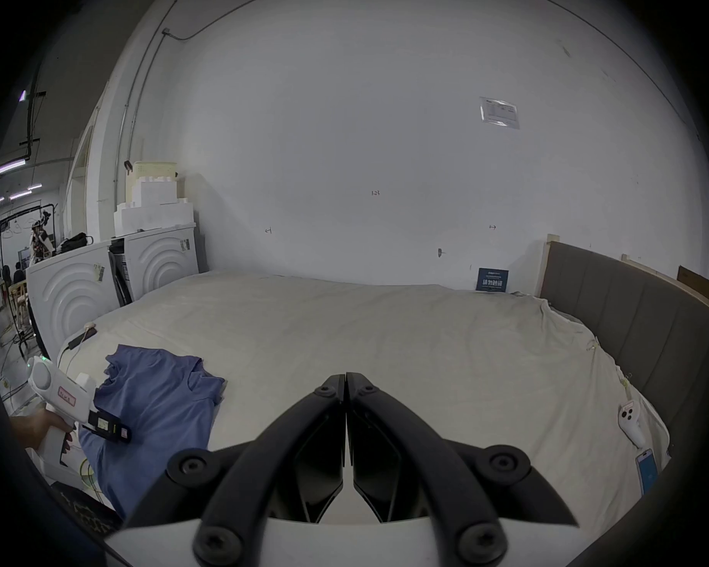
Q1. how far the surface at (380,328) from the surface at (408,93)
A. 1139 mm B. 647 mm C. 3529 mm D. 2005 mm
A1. A

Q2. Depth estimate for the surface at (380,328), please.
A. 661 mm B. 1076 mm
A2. A

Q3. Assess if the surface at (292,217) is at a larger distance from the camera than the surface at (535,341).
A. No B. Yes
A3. B

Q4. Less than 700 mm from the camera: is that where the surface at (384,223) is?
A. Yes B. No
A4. B

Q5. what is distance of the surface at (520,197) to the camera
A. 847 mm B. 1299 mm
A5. A

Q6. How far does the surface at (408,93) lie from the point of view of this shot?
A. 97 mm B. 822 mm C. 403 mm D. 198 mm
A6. B

